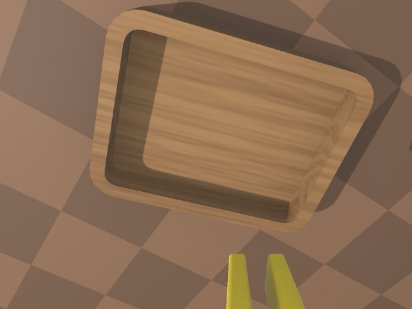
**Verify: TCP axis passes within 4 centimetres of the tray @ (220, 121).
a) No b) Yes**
b

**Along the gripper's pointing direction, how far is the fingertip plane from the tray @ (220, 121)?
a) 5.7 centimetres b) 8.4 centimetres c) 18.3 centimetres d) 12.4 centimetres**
b

